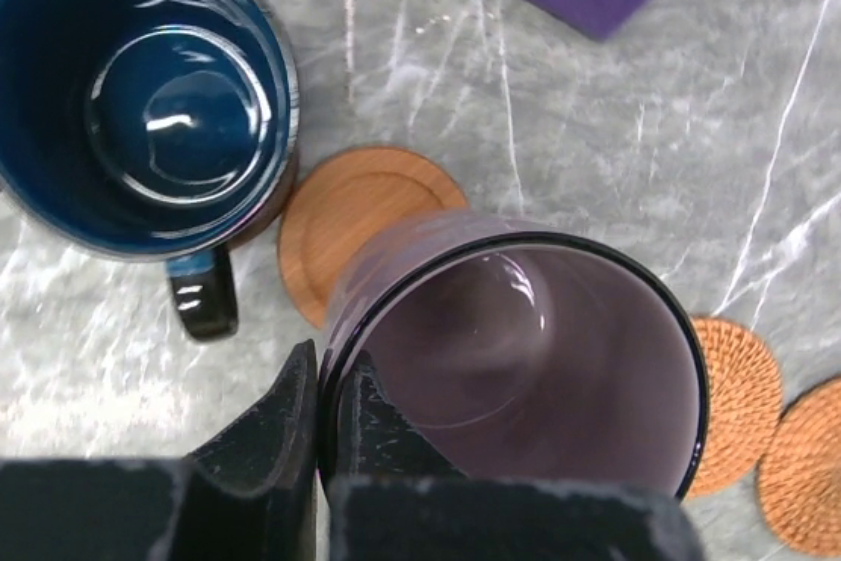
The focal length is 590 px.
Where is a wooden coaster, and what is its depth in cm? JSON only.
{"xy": [368, 188], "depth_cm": 26.0}
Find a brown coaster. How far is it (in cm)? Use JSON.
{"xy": [805, 468], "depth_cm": 31.8}
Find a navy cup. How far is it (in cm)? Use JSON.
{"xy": [129, 88], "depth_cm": 22.7}
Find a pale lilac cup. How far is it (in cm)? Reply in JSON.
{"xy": [536, 353], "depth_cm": 19.2}
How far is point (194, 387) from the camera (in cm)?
27.0
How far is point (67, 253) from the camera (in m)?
0.252
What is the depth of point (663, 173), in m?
0.284
